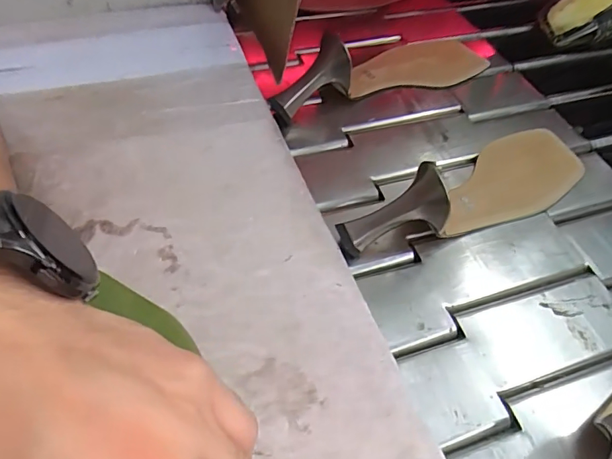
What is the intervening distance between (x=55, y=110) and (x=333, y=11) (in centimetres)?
34.1

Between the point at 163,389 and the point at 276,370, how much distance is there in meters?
0.103

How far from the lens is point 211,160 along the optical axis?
1.094 ft

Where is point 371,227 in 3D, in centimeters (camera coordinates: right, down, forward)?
(4.7, -0.1, 34.7)

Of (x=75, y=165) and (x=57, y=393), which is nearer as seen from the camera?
(x=57, y=393)

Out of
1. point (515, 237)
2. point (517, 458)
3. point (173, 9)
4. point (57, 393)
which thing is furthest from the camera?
point (173, 9)

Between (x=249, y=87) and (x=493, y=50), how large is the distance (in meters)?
0.323

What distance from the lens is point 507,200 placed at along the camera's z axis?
0.399 meters

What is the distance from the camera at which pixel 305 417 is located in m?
0.237

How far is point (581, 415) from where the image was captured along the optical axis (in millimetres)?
302

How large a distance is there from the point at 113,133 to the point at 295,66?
0.797 ft

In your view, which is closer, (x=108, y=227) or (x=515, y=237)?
(x=108, y=227)

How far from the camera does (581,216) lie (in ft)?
1.326

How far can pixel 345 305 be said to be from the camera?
0.276 meters

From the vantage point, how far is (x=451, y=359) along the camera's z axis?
0.312 m

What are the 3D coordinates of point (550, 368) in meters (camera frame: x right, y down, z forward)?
(0.163, 0.093, 0.320)

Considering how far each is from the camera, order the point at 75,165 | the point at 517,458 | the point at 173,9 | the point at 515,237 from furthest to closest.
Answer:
the point at 173,9, the point at 515,237, the point at 75,165, the point at 517,458

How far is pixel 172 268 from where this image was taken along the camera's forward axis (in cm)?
28.4

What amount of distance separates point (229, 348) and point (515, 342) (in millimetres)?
197

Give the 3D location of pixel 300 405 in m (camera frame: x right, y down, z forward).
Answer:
(-0.003, 0.088, 0.241)

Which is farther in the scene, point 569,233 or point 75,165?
point 569,233

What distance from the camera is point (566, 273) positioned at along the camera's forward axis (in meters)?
0.368

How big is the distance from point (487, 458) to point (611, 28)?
497mm
